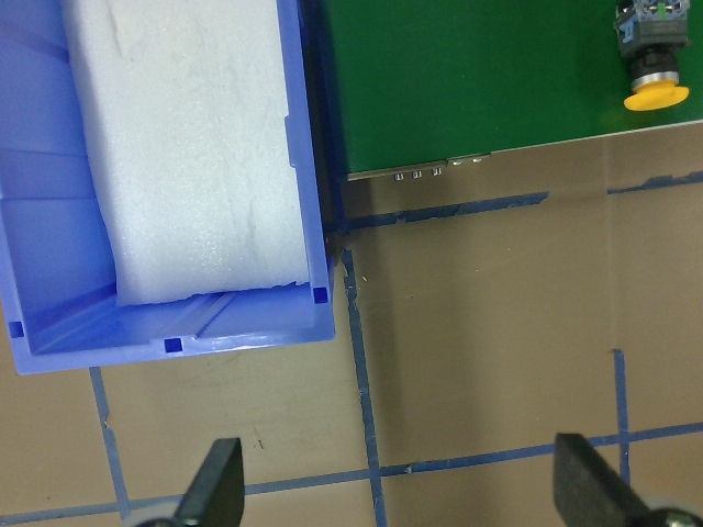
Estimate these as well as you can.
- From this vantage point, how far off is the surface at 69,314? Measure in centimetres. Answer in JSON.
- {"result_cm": 36.2}
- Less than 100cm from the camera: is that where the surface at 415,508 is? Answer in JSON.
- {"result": true}
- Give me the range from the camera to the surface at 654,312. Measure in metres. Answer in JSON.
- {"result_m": 0.472}
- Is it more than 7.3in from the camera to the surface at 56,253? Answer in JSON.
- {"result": true}
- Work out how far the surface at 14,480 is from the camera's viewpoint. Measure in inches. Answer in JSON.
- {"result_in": 18.7}
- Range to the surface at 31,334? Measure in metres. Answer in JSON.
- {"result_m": 0.320}
